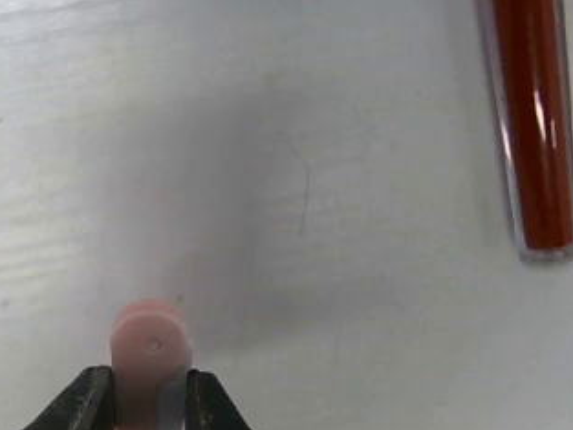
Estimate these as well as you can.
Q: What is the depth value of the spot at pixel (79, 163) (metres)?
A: approx. 0.150 metres
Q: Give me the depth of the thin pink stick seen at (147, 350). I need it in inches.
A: approx. 5.8 inches
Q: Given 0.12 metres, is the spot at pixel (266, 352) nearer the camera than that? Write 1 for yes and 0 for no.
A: 0
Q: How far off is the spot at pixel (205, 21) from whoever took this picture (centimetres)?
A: approx. 14.5 centimetres
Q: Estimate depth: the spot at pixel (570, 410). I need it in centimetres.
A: approx. 18.8 centimetres
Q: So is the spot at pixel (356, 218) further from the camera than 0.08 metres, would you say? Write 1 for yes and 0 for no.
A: 1
